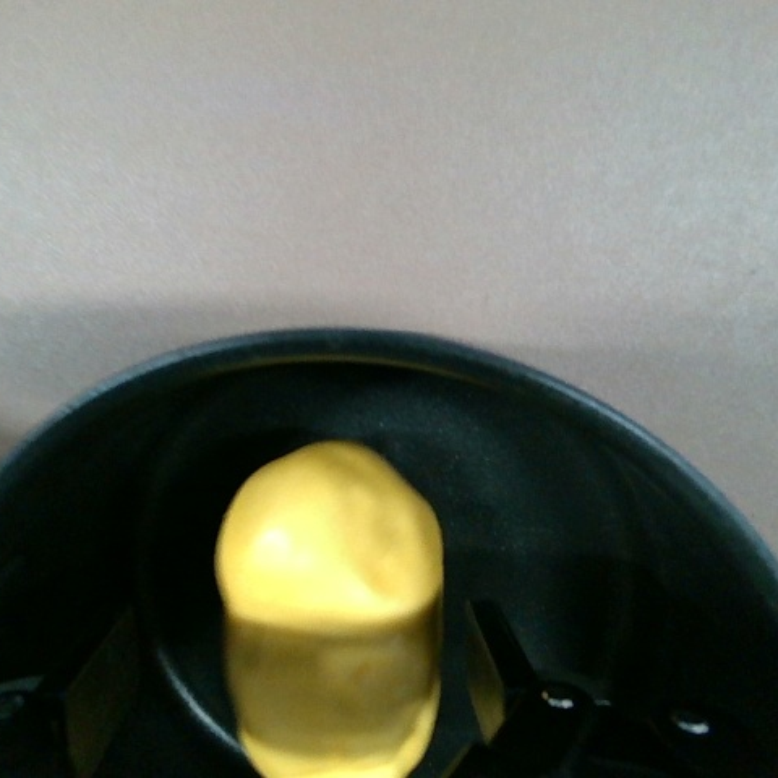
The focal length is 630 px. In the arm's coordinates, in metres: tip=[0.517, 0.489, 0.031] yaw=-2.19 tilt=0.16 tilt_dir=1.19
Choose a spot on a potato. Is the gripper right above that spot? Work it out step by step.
Potato: at (331, 594)
Where the gripper would land: (301, 619)
Error right in the picture ≈ 0.013 m
Error up in the picture ≈ 0.021 m
Picture right, in the arm's axes = (cos(yaw), sin(yaw)) = (cos(-2.19), sin(-2.19)) = (-0.580, -0.814)
Picture up, in the arm's axes = (-sin(yaw), cos(yaw)) = (0.814, -0.580)
Move = error right * picture right + error up * picture up = 0.013 * (-0.580, -0.814) + 0.021 * (0.814, -0.580) = (0.010, -0.023) m
New position = tip + move = (0.517, 0.489) + (0.010, -0.023) = (0.527, 0.466) m
Length of the move = sqrt(0.010^2 + (-0.023)^2) = 0.025 m
Lined up (within 0.02 m)? 0.025 >= 0.02, so no
